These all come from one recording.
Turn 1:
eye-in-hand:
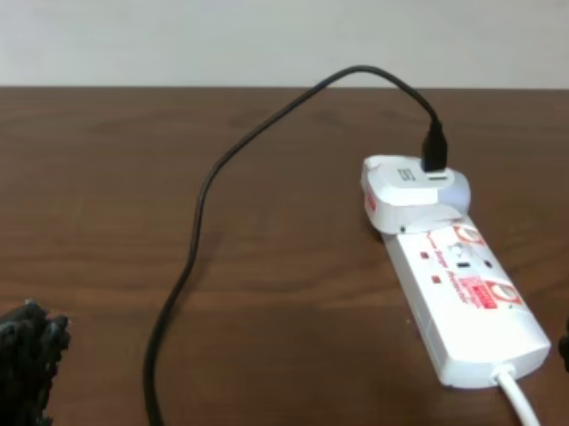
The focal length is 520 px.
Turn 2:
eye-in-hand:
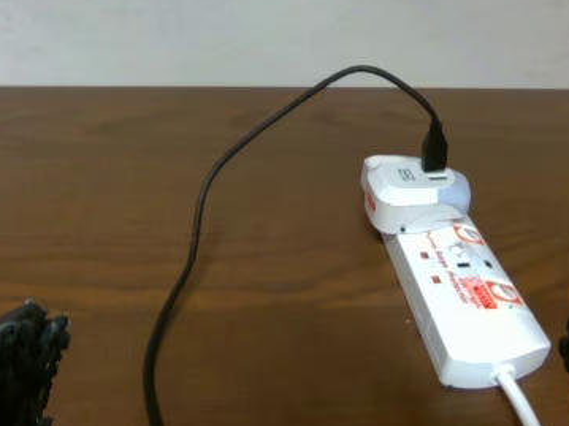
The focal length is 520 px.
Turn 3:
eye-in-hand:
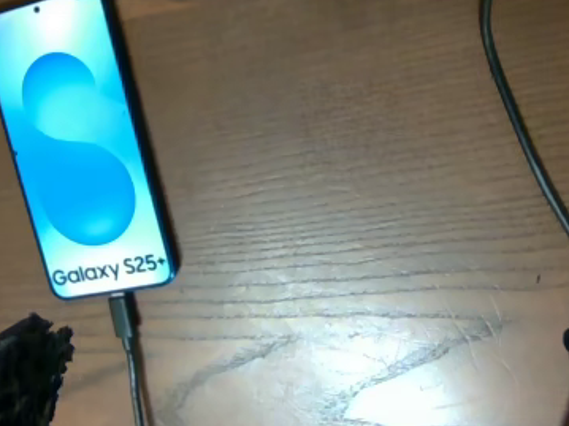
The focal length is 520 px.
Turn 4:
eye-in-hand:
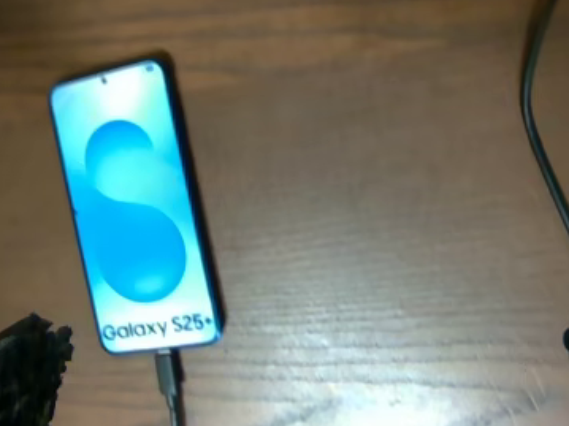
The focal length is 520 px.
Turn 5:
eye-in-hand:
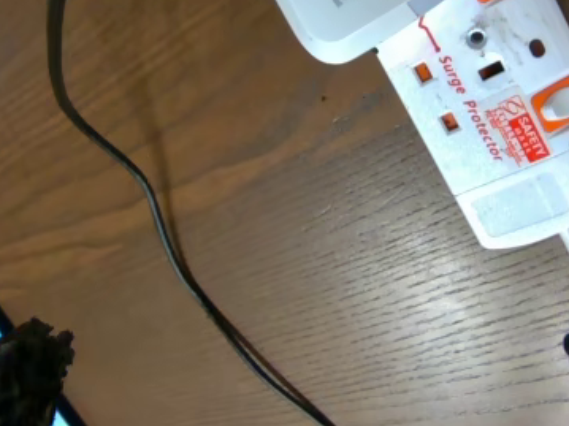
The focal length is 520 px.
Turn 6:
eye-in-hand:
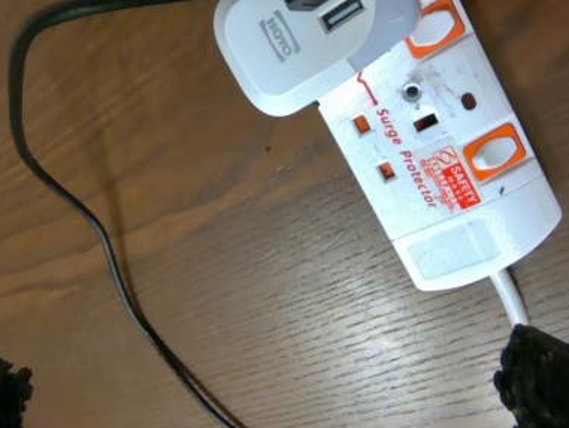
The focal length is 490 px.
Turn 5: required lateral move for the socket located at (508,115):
right
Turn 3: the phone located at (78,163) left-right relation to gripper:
left
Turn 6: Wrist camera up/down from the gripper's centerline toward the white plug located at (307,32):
up
